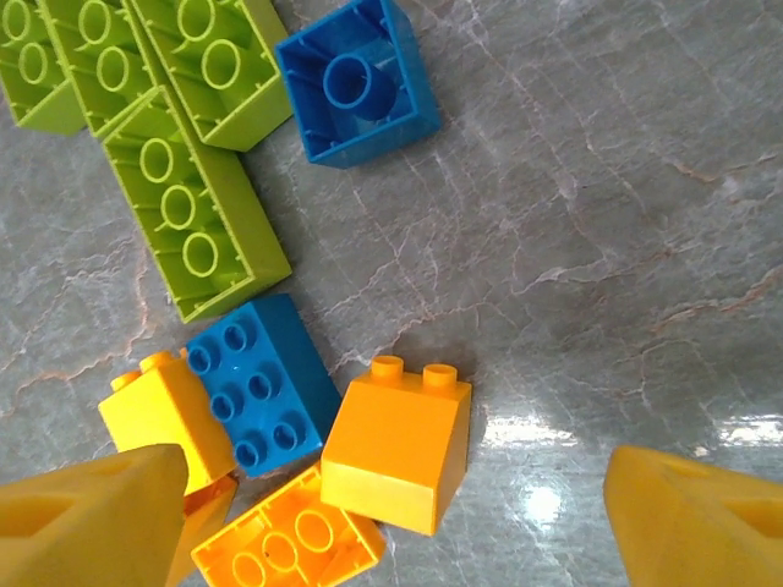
Question: If the blue studded brick at (258, 379) and the orange sloped brick at (399, 446) were swept leftward together in the camera's view, which of the orange sloped brick at (399, 446) or the blue studded brick at (258, 379) would be at the back, liable to be bumped from behind?
Answer: The orange sloped brick

Question: Would an arrow drawn from the gripper pointing away from the blue studded brick at (258, 379) aim to the right or left?
Answer: Right

